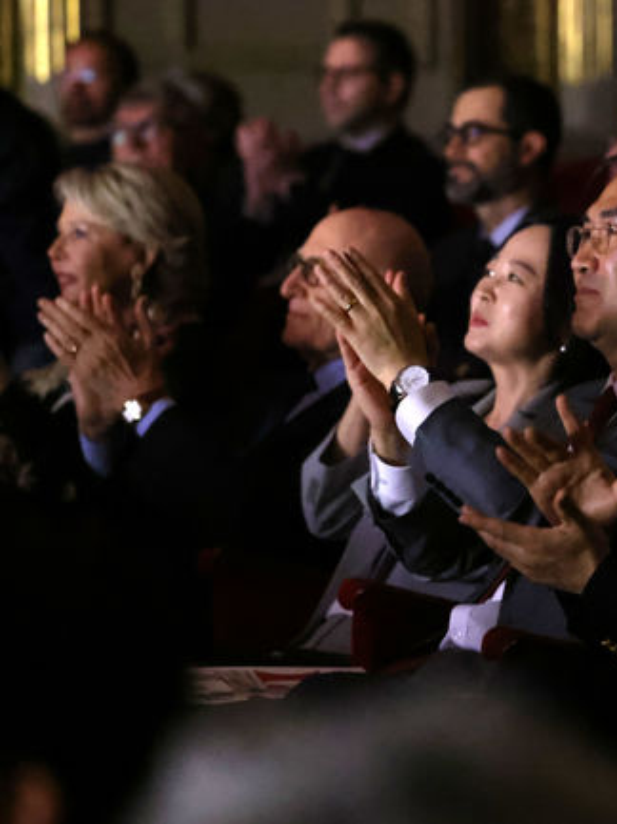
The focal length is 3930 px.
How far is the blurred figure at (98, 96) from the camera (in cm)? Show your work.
Edges: (107, 30), (72, 168)
Actual size ~ 41.0 cm
Size in pixels = sqrt((107 - 72)**2 + (168 - 30)**2) = 142 px
Depth = focal length * actual size / size in pixels = 3930 * 41.0 / 142 = 1134.7 cm
